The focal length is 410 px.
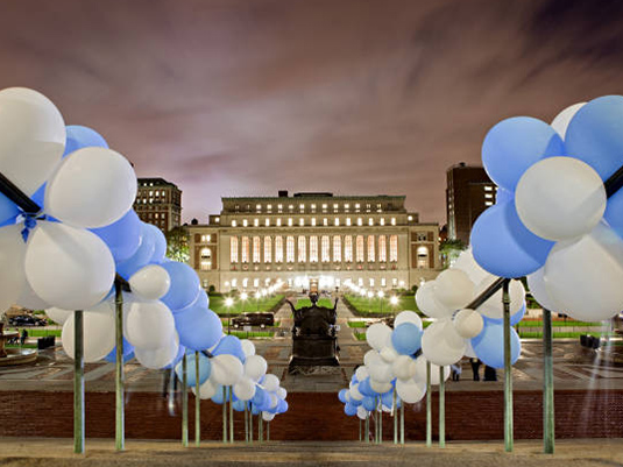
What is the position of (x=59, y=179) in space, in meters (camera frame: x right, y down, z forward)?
(-1.85, -0.39, 3.02)

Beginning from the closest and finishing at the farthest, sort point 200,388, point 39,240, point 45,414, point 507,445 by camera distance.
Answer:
point 39,240, point 507,445, point 200,388, point 45,414

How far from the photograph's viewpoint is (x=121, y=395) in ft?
14.4

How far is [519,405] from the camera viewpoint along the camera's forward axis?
1214 cm

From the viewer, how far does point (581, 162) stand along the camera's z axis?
285cm

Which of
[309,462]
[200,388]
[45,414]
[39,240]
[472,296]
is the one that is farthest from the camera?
[45,414]

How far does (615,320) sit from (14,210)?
172ft

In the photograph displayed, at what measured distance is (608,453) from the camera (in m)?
2.85

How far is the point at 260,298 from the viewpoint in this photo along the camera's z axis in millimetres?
63781

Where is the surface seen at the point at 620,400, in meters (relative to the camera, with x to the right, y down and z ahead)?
(9.63, 5.20, 12.72)

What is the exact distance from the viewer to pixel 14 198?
3020 mm

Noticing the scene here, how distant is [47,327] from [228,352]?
43.7 m

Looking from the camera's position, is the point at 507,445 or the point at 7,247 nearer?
the point at 7,247

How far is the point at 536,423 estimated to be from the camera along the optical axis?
10.6 meters

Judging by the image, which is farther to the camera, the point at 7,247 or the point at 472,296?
the point at 472,296

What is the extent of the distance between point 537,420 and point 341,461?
10.7m

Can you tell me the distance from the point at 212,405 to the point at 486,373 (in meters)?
10.9

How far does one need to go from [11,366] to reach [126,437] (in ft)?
54.1

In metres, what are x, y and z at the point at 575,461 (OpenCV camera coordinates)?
(1.57, 1.35, 2.42)

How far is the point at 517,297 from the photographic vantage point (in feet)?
17.0

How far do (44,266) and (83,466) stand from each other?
1.44 meters

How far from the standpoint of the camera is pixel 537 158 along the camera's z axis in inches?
131
